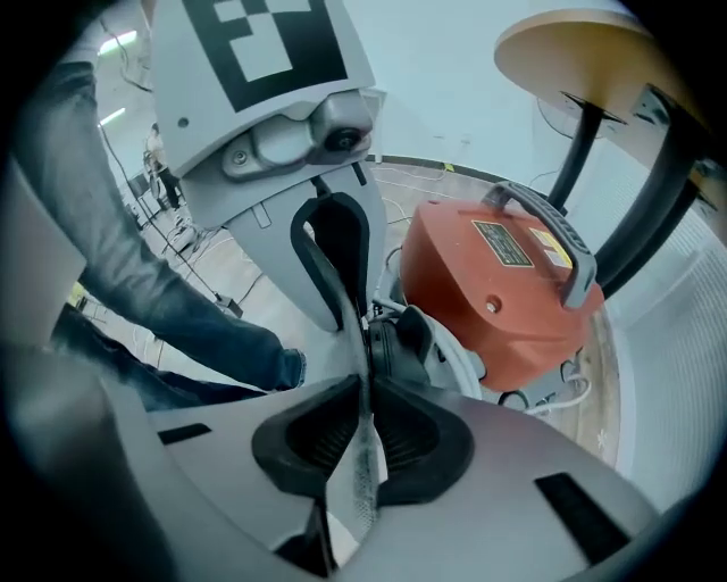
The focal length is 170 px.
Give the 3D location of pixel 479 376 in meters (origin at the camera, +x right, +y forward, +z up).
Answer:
(0.090, 0.114, -0.067)

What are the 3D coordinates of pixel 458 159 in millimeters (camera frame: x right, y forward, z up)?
(892, 1305, 1301)

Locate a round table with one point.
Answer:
[592, 57]

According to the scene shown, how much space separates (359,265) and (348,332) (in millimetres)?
48

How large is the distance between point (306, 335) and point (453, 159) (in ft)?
6.425

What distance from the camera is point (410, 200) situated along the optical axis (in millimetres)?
1052

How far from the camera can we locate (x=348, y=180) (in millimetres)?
91

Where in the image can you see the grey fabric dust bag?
[358,477]

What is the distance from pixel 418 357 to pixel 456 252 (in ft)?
0.258

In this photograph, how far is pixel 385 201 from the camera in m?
1.054

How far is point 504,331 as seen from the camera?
82 mm

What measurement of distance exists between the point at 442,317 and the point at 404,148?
2.028 meters

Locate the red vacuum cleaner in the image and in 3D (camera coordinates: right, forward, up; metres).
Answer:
[511, 296], at (0.094, 0.092, -0.002)

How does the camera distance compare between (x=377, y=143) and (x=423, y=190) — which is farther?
(x=377, y=143)

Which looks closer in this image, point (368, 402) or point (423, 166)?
point (368, 402)

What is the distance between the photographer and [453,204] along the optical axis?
0.499 ft

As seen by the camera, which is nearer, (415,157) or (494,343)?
(494,343)

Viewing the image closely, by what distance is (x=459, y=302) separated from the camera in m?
0.098

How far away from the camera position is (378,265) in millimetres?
127

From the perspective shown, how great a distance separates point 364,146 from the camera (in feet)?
0.257
